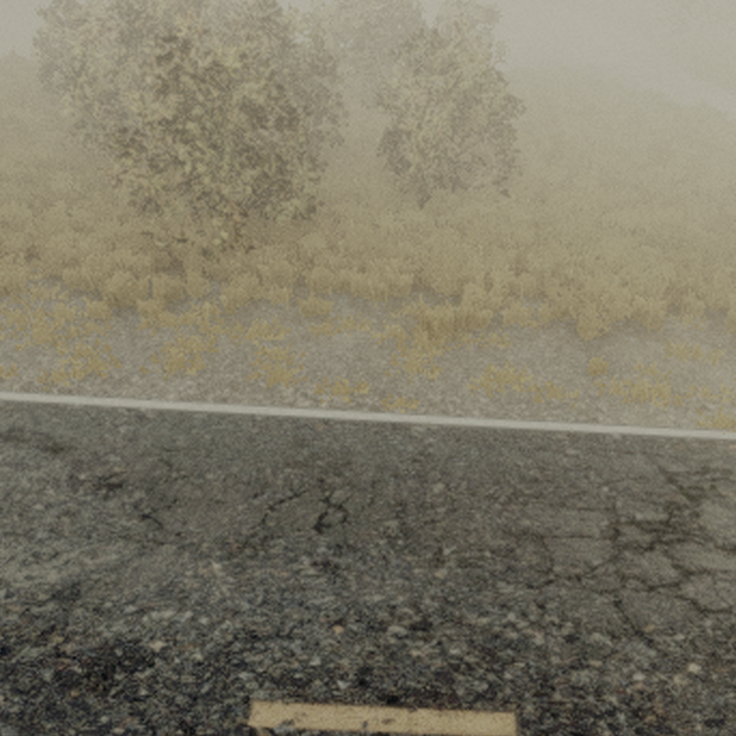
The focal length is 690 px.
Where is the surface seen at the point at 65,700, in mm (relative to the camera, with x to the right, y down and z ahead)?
(-1976, 2226, 4710)

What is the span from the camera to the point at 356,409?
793cm

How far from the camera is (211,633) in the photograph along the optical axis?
5.12 m

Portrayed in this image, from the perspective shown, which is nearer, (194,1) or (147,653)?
(147,653)

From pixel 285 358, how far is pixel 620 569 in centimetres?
507

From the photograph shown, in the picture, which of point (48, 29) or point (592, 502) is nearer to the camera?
point (592, 502)

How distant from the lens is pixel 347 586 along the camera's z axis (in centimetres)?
544

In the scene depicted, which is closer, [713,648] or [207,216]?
[713,648]

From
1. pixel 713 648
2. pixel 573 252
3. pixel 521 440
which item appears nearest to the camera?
pixel 713 648

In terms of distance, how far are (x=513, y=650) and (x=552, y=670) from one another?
0.31 metres

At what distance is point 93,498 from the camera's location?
649cm

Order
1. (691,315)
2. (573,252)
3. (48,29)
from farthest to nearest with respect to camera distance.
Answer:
(48,29)
(573,252)
(691,315)

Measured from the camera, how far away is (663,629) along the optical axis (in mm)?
4907

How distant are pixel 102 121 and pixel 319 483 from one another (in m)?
11.2

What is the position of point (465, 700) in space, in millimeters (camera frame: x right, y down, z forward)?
(680, 2295, 4506)

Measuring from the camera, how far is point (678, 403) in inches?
310

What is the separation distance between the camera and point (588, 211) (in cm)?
1308

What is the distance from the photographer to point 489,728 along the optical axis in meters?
4.32

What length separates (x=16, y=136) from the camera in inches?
636

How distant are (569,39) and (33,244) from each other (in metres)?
34.2

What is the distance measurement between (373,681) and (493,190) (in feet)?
36.9

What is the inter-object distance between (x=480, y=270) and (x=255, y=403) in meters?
4.70

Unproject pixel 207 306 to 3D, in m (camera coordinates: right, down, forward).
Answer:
(-2.03, -0.76, 9.52)
